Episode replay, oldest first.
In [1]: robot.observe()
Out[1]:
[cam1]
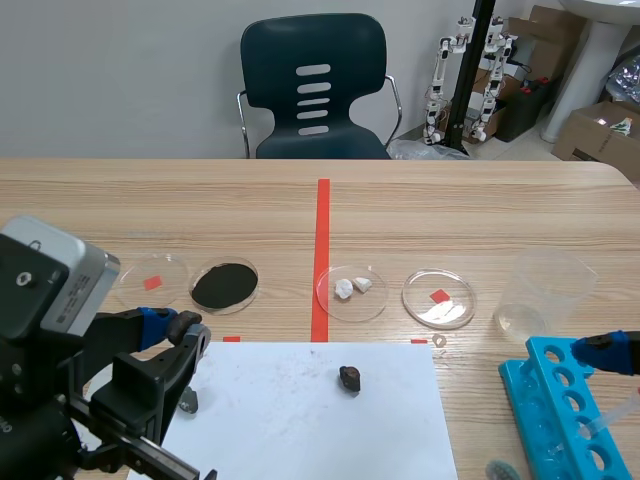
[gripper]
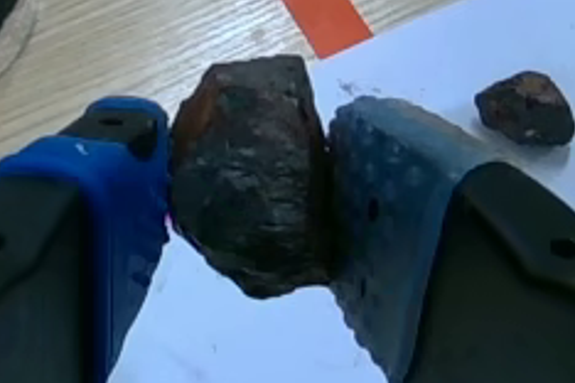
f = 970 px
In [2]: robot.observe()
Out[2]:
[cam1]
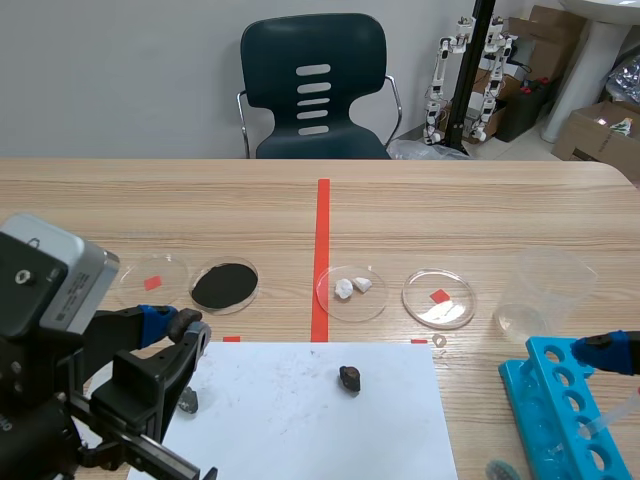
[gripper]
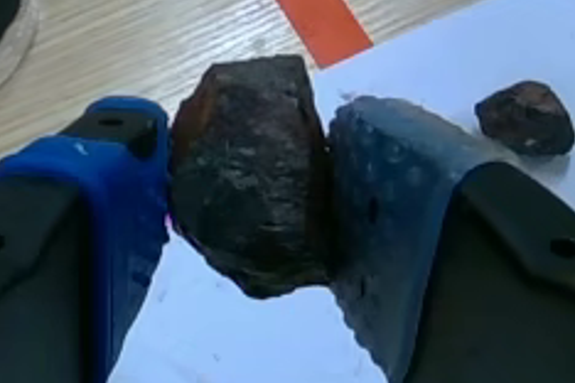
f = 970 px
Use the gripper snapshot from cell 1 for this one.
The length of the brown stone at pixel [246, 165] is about 34 mm.
